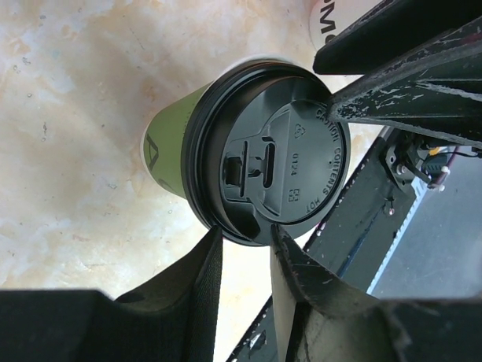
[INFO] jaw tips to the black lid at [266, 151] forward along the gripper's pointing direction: 26mm.
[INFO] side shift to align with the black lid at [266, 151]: Right by 9mm.
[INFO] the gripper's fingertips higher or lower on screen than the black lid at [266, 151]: Lower.
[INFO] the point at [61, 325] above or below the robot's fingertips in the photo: Below.
